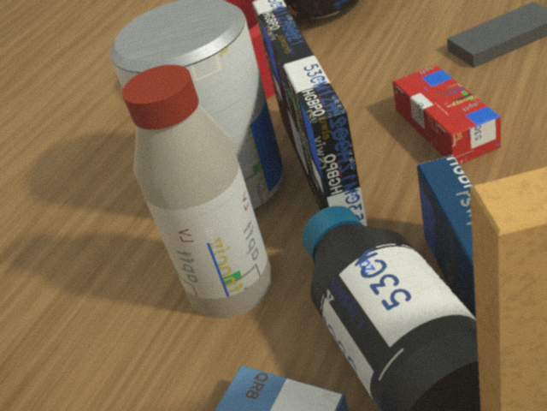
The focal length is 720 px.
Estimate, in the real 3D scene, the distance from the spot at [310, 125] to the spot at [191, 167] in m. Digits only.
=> 0.059
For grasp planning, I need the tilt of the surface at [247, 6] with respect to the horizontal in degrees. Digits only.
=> 90
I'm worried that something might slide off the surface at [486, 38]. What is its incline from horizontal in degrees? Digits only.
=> 0
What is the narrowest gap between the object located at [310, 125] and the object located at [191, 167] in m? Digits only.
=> 0.036
